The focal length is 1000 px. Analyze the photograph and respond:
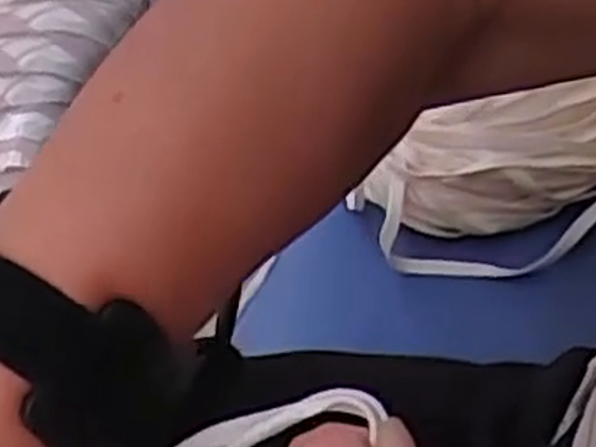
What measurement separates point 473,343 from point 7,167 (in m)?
0.507

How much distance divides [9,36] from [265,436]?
78.3 centimetres

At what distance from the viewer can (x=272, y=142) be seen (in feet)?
0.826

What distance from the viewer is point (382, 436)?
0.768 feet

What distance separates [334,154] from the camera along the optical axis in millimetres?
261

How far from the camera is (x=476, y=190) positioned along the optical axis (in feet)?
1.923

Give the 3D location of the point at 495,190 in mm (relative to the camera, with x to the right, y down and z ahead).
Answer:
(112, -20, 587)

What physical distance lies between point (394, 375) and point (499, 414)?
0.046 meters

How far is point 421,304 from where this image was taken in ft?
2.002

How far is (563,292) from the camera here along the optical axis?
1.963ft

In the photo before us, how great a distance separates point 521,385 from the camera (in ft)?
1.422

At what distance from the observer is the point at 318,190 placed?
26.1cm

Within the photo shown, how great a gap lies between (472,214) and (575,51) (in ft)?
1.045

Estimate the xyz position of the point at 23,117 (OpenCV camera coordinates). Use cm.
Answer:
(-25.9, -10.0, 92.4)

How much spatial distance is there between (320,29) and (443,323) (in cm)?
37.9

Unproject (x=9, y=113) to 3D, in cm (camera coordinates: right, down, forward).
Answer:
(-27.3, -10.4, 92.2)

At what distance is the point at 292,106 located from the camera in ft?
0.824
